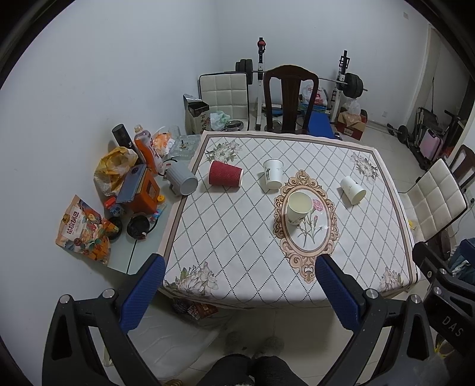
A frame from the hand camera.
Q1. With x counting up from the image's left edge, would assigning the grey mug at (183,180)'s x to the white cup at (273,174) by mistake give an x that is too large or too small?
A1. Too small

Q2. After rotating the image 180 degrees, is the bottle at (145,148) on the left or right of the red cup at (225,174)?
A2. Right

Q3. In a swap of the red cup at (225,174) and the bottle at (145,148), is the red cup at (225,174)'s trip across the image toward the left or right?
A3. Left

